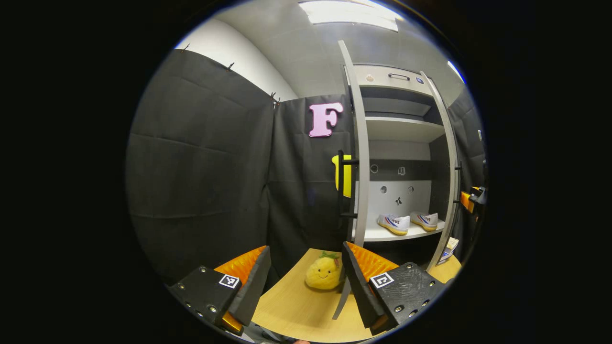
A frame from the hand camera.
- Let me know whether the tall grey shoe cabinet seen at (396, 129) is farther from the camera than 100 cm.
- No
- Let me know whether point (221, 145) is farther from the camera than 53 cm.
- Yes
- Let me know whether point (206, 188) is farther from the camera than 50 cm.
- Yes
